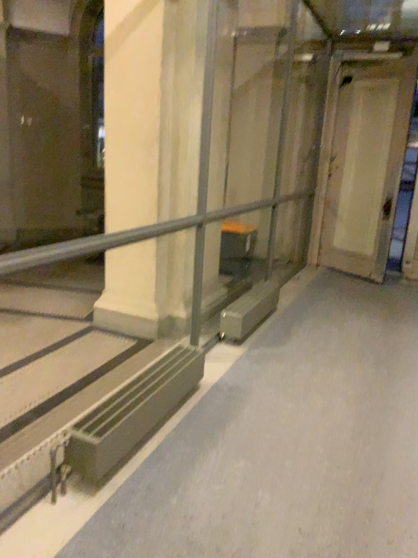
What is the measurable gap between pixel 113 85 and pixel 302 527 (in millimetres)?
3393

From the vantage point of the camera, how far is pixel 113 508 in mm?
2186

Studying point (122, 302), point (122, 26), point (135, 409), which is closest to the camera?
point (135, 409)

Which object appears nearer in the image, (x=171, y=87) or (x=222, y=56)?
(x=171, y=87)

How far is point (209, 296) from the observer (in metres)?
4.70

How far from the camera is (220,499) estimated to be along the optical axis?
229 centimetres

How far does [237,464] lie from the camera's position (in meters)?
2.57

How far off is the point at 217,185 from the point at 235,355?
1.77m

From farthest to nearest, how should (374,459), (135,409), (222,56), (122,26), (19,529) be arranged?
(222,56), (122,26), (374,459), (135,409), (19,529)

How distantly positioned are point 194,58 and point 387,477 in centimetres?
329

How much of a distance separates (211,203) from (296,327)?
61.2 inches

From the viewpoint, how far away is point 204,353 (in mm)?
3787

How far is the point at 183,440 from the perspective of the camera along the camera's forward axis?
2764 mm

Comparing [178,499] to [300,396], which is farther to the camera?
[300,396]

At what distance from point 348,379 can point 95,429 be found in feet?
7.15

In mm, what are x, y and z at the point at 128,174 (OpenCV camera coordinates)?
(-681, -840, 3945)

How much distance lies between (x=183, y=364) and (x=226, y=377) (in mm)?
600

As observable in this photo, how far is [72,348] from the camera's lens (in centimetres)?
402

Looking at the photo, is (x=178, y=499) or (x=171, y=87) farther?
(x=171, y=87)

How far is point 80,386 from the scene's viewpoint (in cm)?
339

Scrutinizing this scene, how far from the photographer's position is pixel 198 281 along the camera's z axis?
3.50 metres

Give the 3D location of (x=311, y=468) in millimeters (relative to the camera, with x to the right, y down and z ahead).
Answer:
(574, 1087, 2568)

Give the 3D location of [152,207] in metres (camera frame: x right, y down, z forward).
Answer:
(-0.49, -0.57, 4.02)
